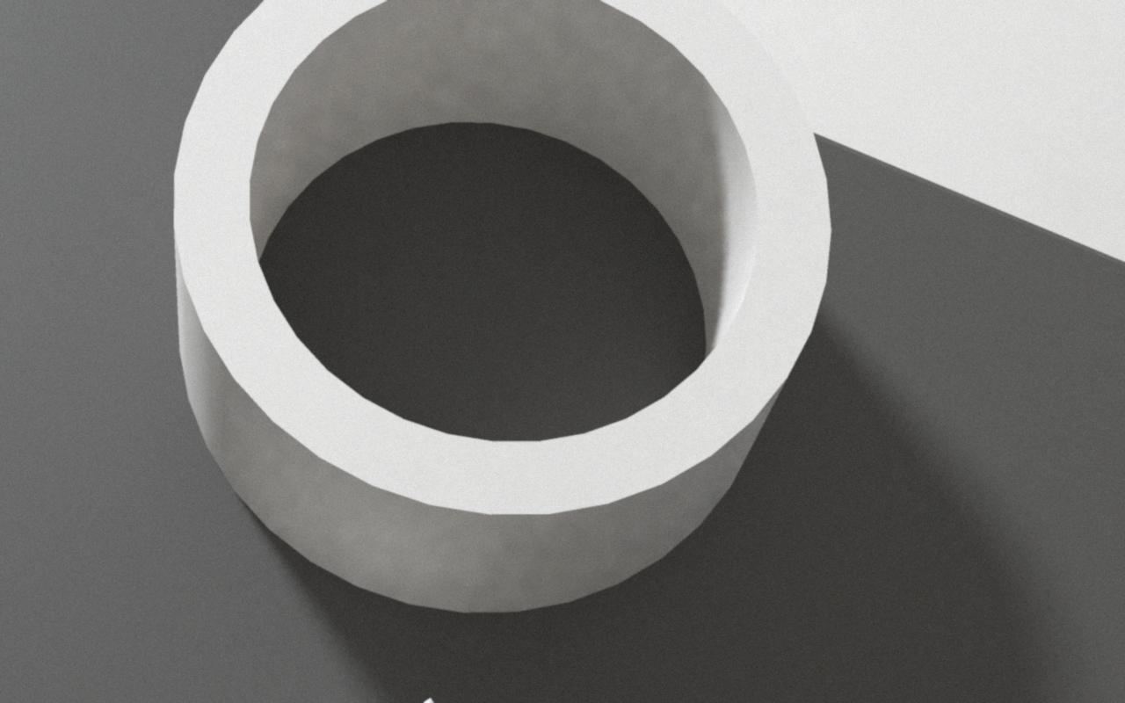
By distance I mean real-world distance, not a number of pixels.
* **distance the point at column 848, row 631 to the point at column 730, row 1:** 86.0 centimetres
* **depth of the point at column 730, row 1:** 126.2 centimetres
* **viewer distance to the point at column 602, row 138:** 44.9 centimetres
